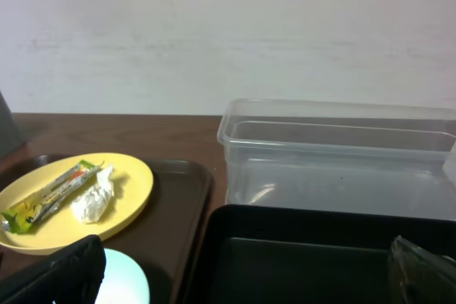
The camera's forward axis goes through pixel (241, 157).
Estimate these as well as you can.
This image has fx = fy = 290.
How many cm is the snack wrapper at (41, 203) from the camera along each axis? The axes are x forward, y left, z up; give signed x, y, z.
(33.6, 23.6, -5.4)
